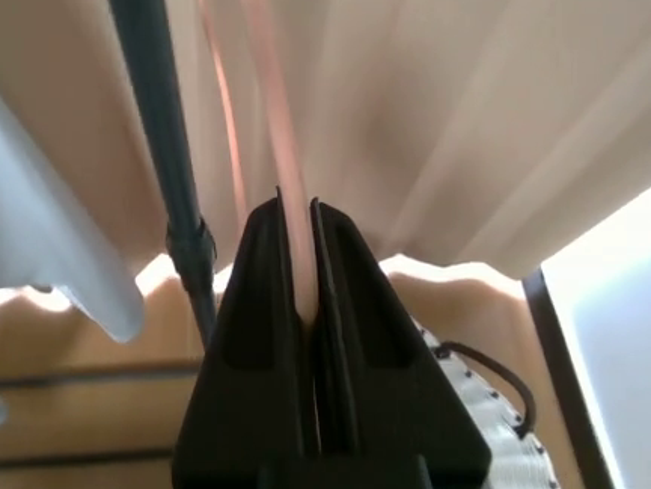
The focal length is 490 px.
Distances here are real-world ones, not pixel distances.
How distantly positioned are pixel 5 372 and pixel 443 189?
3.177 feet

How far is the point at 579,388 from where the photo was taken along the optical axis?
3.557 feet

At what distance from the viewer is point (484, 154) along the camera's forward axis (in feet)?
2.50

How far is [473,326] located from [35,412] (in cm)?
99.1

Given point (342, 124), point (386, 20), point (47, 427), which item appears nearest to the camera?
point (386, 20)

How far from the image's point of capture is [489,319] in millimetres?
1201

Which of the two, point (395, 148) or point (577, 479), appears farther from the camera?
point (577, 479)

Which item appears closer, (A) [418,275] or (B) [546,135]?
(B) [546,135]

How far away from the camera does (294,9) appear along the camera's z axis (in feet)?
1.69

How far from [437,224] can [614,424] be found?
515 mm

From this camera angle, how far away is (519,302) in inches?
48.33

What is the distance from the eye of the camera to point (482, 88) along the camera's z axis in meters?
0.62

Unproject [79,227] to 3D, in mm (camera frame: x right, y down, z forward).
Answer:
(-298, -21, 558)

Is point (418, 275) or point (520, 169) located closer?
point (520, 169)

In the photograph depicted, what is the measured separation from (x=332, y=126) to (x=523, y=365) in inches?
30.46

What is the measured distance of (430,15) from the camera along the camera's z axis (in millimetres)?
519

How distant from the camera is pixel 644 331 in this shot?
3.036 ft

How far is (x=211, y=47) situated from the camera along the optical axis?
1.759 ft

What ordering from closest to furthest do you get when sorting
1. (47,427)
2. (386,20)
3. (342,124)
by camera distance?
(386,20) < (342,124) < (47,427)

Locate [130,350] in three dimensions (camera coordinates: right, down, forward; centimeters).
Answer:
(-43.8, 23.8, 105.3)

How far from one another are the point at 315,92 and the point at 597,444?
905mm

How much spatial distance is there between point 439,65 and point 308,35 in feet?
0.52

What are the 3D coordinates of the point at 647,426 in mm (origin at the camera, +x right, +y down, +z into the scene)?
(567, 323, 951)
